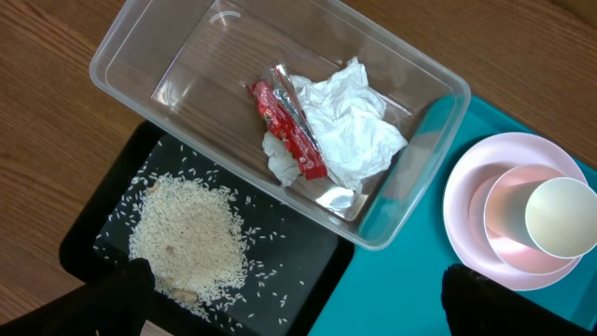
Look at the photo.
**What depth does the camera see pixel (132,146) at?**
I'd estimate 0.347 m.

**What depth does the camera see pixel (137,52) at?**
I'd estimate 0.301 m.

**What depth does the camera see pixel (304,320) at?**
I'd estimate 0.354 m.

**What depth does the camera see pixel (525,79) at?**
I'd estimate 0.397 m.

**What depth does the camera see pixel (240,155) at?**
I'd estimate 0.366 m.

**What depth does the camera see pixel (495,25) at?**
I'd estimate 0.401 m.

